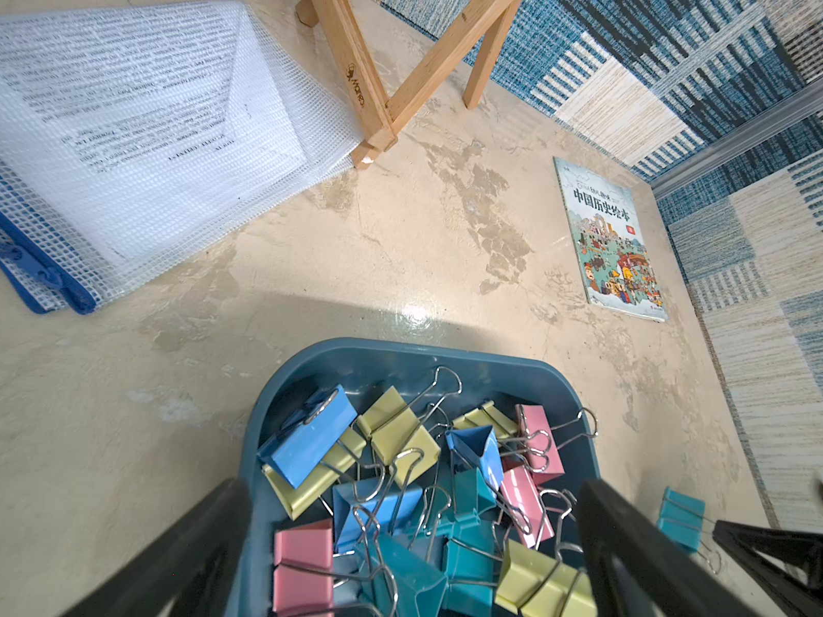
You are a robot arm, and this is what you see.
please estimate depth for the teal binder clip at (421, 581)
Answer in cm.
17.3cm
For the fingers to point straight at the teal binder clip at (421, 581), how much horizontal and vertical travel is needed? Answer in cm.
0.2cm to the right, 10.8cm down
Forward gap along the gripper's pointing direction between gripper tips and the pink clip at (517, 487)? Answer in cm.
10.0cm
How far must the arm move sideways so the gripper is aligned with the yellow binder clip at (486, 414)? Answer in cm.
5.6cm to the right
